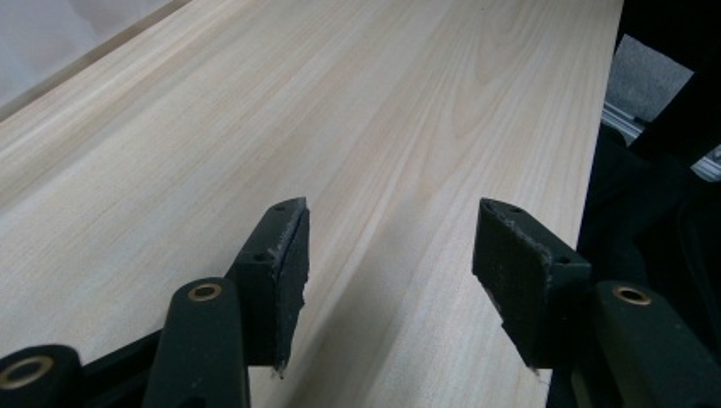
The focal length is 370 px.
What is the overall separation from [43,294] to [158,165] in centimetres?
5.4

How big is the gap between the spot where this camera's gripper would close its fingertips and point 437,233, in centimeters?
4.3

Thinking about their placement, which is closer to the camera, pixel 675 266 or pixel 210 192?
pixel 210 192

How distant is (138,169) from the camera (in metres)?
0.135

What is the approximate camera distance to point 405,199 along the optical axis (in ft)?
0.506

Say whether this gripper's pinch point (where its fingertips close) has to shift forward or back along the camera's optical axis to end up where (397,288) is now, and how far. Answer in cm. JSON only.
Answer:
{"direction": "forward", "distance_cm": 2.3}

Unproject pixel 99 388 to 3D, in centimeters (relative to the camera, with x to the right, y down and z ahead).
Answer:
(-3.9, 2.8, 5.5)

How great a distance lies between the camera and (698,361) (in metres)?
0.050

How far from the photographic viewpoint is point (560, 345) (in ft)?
0.229

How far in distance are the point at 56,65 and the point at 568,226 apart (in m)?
0.219

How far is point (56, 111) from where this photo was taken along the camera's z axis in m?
0.138

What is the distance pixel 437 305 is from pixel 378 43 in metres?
0.135

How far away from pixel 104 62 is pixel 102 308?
0.103 metres

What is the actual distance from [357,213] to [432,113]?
68 mm

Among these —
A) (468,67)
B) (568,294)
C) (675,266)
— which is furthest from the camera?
(675,266)

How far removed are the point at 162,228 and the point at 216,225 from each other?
1.8 centimetres

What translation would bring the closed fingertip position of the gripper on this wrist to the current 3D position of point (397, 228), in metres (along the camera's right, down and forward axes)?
(0.005, 0.002, 0.034)

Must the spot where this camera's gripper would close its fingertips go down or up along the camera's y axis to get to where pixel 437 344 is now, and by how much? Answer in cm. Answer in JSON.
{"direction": "down", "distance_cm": 4.2}

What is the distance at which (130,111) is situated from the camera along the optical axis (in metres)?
0.144

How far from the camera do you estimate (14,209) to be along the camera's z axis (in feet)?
0.393

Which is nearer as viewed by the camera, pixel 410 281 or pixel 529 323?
pixel 529 323

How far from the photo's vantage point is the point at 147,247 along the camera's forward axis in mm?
124

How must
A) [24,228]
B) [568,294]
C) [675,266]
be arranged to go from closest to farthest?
[568,294]
[24,228]
[675,266]

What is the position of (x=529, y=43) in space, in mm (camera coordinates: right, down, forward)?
(102, -97, 222)

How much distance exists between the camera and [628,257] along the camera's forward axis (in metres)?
0.232

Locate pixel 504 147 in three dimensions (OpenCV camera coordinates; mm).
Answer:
(70, -28, 180)

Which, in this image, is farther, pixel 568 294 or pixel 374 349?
pixel 374 349
